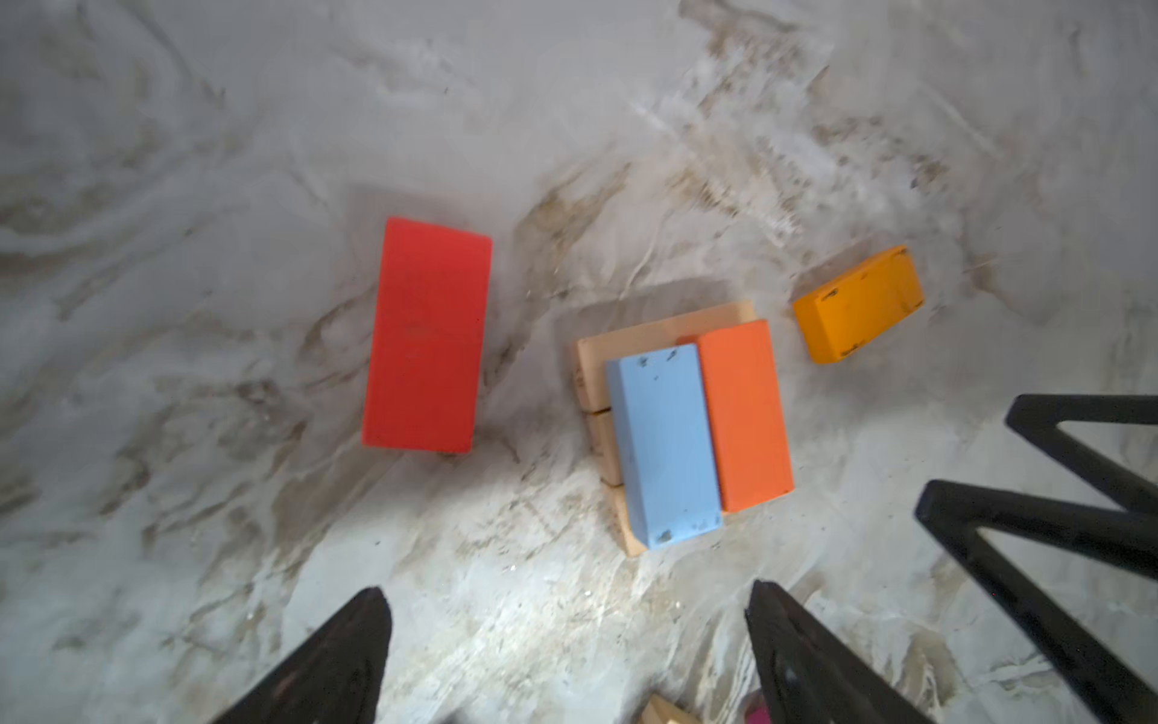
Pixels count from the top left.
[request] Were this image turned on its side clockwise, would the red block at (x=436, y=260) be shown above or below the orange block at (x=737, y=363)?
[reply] above
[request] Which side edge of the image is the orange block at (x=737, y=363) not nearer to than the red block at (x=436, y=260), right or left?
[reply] left
